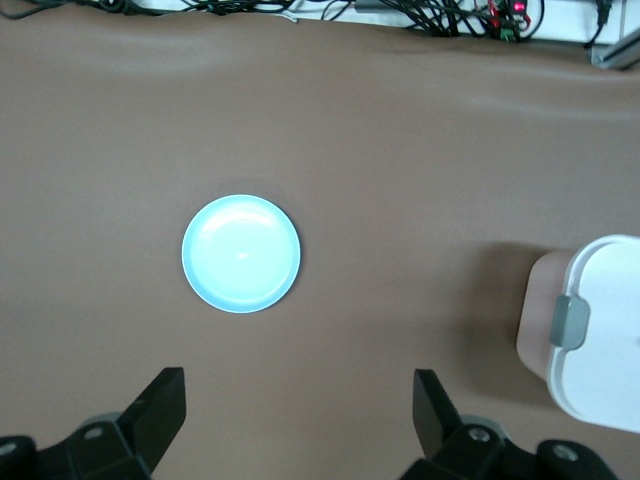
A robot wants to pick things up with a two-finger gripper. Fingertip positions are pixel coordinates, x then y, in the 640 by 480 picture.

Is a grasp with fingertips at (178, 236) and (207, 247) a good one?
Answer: Yes

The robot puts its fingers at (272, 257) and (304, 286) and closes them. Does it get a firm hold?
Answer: Yes

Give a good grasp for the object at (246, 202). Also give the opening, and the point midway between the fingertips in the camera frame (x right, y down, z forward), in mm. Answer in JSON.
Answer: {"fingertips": [[231, 190], [236, 217]], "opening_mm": 43, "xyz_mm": [-143, -64, 620]}

